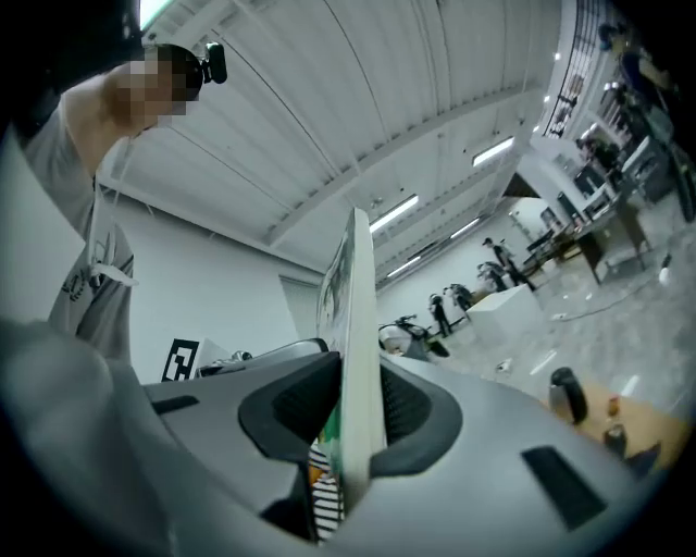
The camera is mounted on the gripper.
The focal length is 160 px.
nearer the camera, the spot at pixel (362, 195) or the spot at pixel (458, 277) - The spot at pixel (362, 195).
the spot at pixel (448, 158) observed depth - 2.2 metres.
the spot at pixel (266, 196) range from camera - 1.6 metres.
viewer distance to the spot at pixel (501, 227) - 4.3 metres.
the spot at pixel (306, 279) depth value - 2.9 metres.
